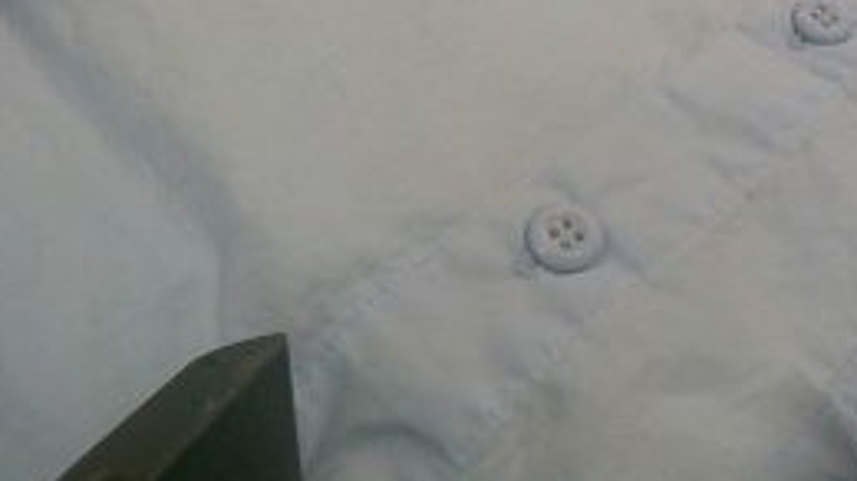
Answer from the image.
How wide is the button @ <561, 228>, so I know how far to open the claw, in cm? 1.2
